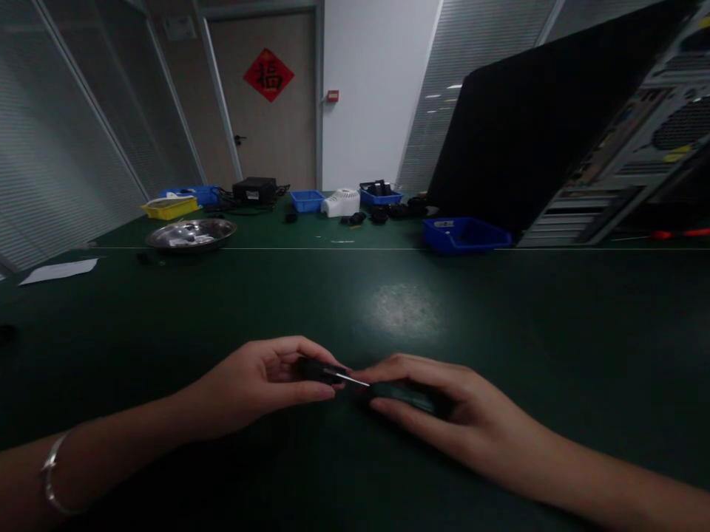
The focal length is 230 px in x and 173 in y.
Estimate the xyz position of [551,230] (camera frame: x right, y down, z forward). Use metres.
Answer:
(0.387, -0.099, 0.566)

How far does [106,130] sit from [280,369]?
255.7 centimetres

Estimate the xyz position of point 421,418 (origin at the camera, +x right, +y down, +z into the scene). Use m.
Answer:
(0.044, 0.141, 0.184)

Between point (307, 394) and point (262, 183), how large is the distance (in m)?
0.842

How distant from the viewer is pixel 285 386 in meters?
0.179

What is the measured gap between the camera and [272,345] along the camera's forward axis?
199 mm

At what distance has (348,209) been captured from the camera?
2.273 ft

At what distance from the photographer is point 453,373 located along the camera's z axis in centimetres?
19.1

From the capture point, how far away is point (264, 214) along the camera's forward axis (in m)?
0.702

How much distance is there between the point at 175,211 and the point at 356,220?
586 millimetres

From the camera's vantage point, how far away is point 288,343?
207 mm

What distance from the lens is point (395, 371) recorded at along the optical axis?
0.197m

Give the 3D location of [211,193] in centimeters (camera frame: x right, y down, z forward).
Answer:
(-54.3, -37.2, 76.4)

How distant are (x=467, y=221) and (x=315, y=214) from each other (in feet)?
1.318

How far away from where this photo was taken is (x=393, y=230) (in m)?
0.663

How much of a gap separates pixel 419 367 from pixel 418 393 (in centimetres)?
3.6

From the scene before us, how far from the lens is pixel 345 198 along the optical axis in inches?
27.00
